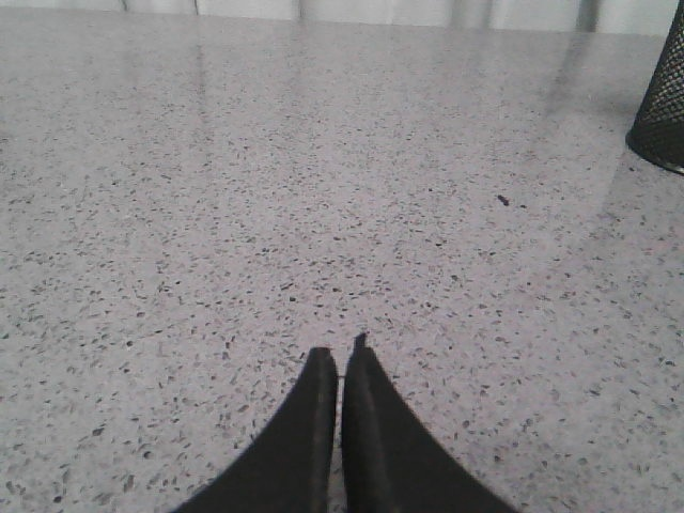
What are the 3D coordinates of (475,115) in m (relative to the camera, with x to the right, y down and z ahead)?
(0.090, -0.081, 0.357)

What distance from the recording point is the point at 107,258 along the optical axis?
0.21 meters

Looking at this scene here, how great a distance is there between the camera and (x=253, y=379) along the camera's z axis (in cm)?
16.7

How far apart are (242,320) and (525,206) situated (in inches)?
6.00

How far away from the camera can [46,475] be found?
0.459ft

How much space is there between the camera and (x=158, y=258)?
216 mm

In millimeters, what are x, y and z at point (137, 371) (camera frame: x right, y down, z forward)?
(-65, 43, 169)

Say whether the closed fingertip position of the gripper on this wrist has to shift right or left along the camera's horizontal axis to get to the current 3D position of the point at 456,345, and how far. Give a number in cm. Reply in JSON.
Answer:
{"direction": "right", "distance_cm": 4.0}

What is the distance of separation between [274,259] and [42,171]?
0.463ft

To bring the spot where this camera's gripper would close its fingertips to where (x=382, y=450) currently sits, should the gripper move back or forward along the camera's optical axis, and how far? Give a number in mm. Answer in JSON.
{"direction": "back", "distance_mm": 42}

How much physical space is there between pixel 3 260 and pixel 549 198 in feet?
0.81

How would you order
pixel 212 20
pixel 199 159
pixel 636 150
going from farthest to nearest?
pixel 212 20, pixel 636 150, pixel 199 159

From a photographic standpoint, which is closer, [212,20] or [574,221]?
[574,221]

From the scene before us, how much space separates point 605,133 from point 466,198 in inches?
5.40

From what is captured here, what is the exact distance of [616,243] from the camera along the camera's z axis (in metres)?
0.24

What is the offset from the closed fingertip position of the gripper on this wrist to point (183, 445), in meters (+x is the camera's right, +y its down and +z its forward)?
(-0.044, 0.026, 0.032)

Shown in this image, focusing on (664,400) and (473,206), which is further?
(473,206)

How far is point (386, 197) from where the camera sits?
0.26 metres

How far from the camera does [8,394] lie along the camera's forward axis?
160 mm

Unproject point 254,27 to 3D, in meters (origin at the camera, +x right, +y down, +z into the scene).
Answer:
(-0.086, -0.204, 0.519)

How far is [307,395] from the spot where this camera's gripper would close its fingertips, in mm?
28

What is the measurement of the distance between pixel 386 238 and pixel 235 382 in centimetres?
9.7

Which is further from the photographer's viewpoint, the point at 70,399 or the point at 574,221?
the point at 574,221

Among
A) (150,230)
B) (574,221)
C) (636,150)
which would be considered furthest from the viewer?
(636,150)

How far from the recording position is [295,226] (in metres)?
0.24

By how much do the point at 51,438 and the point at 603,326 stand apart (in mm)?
184

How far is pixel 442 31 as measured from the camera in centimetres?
53.6
